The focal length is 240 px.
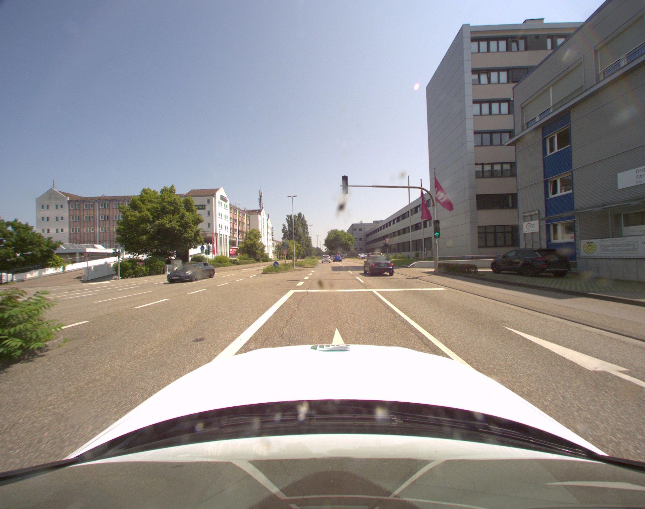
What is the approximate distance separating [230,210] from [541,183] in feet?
220

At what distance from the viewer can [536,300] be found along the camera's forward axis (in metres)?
7.02

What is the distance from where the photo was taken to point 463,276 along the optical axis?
43.3 feet

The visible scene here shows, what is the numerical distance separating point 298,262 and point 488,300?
27.7 m

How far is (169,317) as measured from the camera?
20.2 feet

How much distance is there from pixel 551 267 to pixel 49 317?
701 inches

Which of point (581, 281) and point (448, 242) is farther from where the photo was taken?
point (448, 242)

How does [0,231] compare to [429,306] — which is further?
[0,231]

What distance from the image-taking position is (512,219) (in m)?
25.0

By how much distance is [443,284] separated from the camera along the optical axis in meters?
11.4

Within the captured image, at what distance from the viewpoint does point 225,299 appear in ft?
28.8

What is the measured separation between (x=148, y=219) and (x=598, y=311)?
3321 cm

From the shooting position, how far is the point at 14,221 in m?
27.0

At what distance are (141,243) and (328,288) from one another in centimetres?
2517

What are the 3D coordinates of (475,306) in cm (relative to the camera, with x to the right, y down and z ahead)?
(417, 148, 679)

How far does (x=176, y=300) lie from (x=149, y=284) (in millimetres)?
12317

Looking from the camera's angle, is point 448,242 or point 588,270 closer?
point 588,270

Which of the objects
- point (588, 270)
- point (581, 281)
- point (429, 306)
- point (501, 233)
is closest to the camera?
point (429, 306)

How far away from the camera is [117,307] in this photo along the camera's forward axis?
8390 mm

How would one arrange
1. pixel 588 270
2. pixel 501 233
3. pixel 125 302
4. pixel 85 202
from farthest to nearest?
pixel 85 202 → pixel 501 233 → pixel 588 270 → pixel 125 302

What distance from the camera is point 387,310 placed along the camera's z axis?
6.61m

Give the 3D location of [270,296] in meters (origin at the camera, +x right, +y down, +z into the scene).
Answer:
(-2.17, 1.61, 9.17)

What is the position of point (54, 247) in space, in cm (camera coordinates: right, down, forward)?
(-3186, -68, 2822)
